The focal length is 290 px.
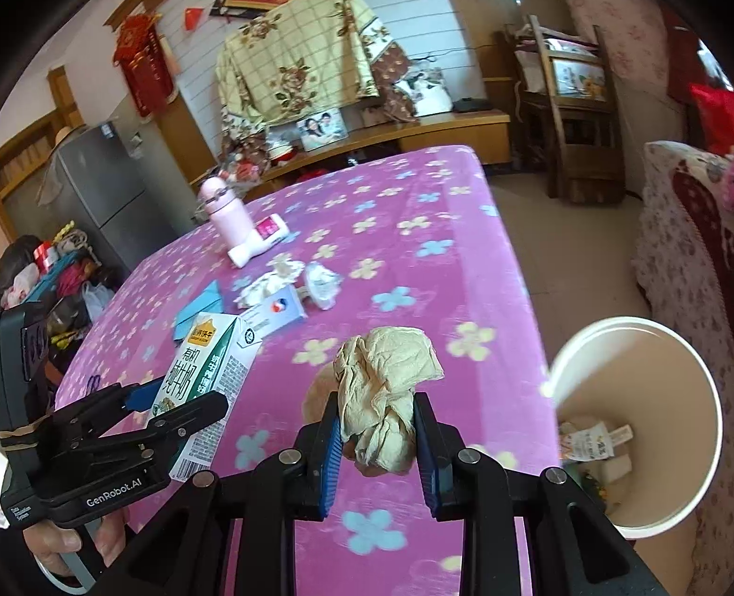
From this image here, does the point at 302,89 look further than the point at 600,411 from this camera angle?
Yes

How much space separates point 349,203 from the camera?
0.525 metres

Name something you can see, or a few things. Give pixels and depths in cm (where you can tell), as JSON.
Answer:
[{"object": "crumpled beige paper ball", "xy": [383, 384], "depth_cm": 9.5}, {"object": "carton", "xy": [205, 370], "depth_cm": 15.6}, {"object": "covered sofa", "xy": [689, 257]}, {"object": "white trash bin", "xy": [652, 370]}]

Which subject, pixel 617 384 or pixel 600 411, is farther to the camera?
pixel 600 411

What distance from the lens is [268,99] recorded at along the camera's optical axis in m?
1.301

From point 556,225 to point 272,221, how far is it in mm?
1066

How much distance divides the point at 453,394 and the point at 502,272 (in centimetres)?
14.2

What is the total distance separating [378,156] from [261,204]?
2.917 feet

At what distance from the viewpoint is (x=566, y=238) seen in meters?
0.901

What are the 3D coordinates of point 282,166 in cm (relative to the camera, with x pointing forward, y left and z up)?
(140.0, 45.1, 71.4)

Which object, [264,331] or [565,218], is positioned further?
[565,218]

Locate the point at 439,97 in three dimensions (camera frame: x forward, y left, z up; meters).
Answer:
(1.259, -0.377, 1.097)

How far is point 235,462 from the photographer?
20.6cm

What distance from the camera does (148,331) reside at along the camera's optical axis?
475mm

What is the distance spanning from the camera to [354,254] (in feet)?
1.249

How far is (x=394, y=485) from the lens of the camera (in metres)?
0.159

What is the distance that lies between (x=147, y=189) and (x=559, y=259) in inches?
96.15

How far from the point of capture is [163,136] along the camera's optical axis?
1501 mm
